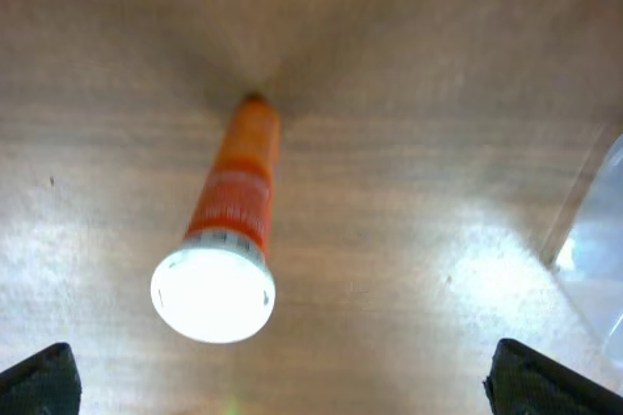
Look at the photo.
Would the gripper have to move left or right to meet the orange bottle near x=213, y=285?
left
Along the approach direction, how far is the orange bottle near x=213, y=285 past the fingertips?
3 centimeters
